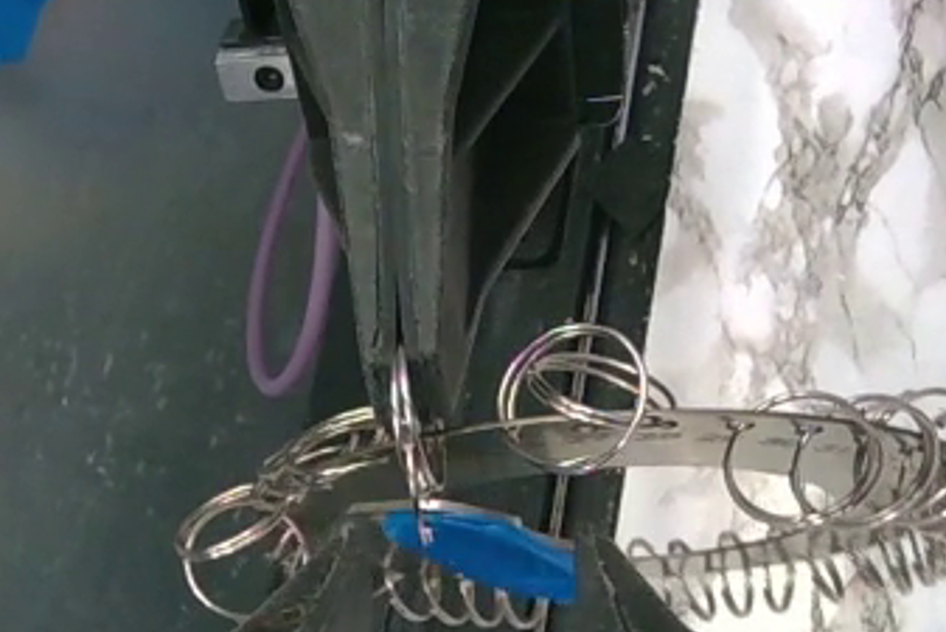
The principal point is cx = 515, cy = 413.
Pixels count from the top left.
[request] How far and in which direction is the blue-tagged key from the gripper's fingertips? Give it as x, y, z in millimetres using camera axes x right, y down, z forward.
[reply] (6, 5, 18)
